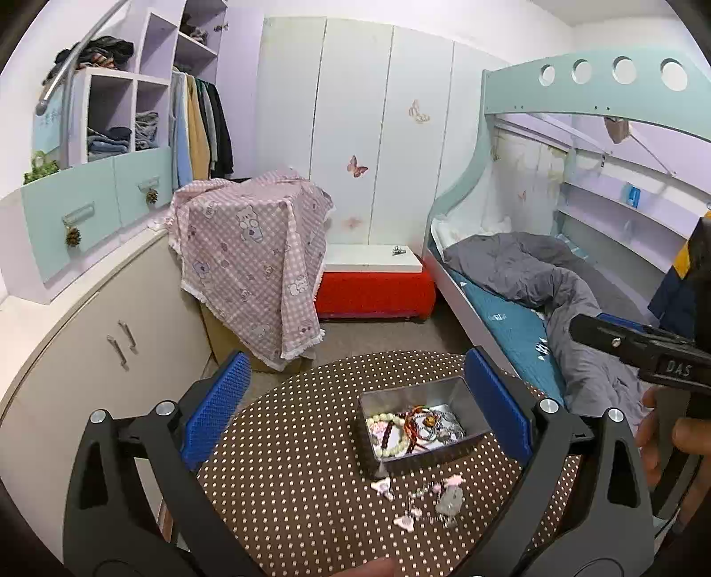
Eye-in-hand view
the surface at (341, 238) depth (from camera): 172.5 centimeters
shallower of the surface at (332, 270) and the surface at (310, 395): the surface at (310, 395)
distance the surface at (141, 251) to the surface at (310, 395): 70.0 centimeters
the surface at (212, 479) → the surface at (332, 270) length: 128.1 centimeters
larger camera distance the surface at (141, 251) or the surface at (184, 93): the surface at (184, 93)
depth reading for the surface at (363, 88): 130.9 centimeters
